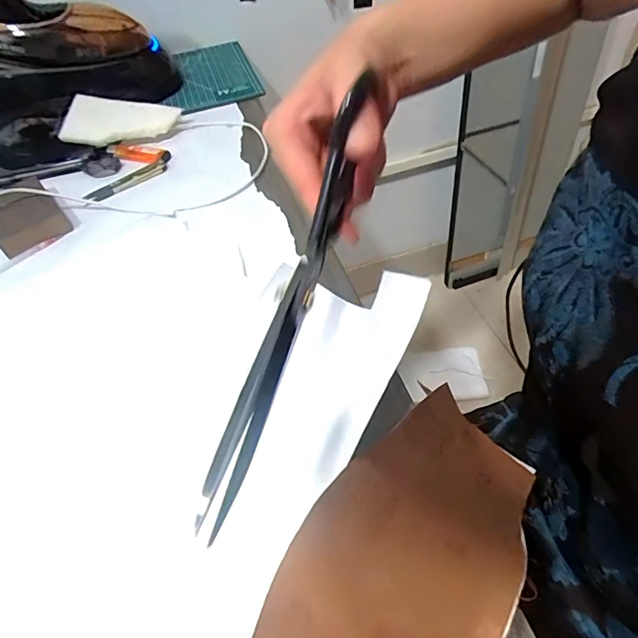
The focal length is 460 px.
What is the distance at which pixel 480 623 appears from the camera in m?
0.18

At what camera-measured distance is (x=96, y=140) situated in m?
0.58

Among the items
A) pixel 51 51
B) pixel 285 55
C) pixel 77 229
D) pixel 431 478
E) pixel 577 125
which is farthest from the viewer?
pixel 577 125

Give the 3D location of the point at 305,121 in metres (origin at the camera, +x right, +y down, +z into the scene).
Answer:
(-0.008, -0.116, 0.273)

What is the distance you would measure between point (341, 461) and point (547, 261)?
158 mm

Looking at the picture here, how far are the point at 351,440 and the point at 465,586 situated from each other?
10.5cm

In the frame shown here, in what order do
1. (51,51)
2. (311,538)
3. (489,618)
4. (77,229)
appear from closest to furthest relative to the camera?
1. (489,618)
2. (311,538)
3. (77,229)
4. (51,51)

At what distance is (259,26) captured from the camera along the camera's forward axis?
0.84 metres

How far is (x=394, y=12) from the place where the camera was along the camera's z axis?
0.31 metres

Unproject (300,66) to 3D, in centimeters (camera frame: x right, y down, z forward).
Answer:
(-4.1, -55.1, 101.2)

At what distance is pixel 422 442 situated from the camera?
0.30m

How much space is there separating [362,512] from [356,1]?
893mm

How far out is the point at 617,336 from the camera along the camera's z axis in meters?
0.20

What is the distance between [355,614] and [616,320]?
0.17 metres

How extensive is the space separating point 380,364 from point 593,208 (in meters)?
0.15

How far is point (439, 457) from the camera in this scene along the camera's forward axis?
0.30 metres

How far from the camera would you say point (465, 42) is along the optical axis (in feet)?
1.09

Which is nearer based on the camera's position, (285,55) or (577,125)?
(285,55)

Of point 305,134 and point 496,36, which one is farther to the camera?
point 496,36

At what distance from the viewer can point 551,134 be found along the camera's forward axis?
3.537 ft

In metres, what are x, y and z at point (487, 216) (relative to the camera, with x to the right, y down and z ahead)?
(0.424, -0.258, 1.164)

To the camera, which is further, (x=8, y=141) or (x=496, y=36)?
(x=8, y=141)

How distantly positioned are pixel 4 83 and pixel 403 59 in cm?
54.7
